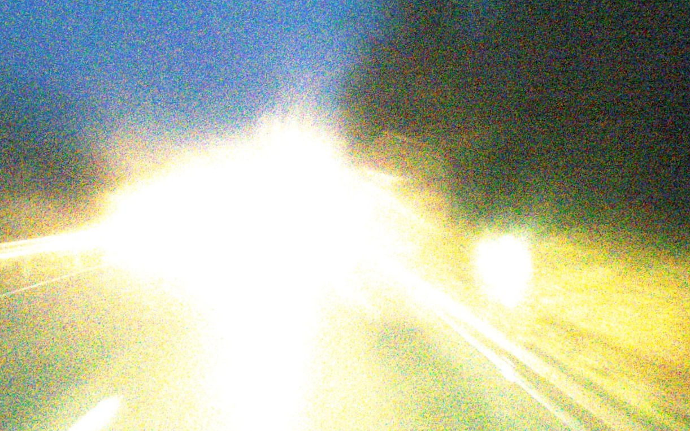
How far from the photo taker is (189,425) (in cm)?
651

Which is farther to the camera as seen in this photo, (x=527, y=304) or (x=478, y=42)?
(x=478, y=42)

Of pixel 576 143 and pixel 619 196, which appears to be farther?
pixel 576 143

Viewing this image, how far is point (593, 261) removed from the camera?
44.2 feet

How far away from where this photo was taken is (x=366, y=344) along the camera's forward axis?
10.1m

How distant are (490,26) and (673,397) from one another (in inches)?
768

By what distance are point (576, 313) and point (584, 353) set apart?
2885mm

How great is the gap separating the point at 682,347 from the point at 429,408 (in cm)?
264

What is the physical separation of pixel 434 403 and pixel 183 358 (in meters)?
2.92

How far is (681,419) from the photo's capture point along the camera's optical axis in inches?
241

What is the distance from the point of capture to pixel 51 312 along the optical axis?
12420 millimetres

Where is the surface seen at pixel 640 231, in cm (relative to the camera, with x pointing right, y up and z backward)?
(450, -23, -1397)

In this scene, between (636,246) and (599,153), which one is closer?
(636,246)

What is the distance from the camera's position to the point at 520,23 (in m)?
25.3

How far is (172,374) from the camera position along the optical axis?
323 inches

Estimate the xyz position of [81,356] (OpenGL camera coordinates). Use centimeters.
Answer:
(-260, -133, -900)

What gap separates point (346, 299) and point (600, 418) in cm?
794

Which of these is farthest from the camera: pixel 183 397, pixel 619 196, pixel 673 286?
pixel 619 196

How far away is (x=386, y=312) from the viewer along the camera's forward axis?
12990 mm

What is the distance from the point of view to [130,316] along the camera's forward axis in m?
12.2

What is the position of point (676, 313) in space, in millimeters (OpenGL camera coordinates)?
(3351, -946, -9290)

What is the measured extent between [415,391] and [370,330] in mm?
3502

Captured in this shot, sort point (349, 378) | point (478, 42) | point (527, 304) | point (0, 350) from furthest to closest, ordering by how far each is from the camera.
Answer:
point (478, 42), point (527, 304), point (0, 350), point (349, 378)
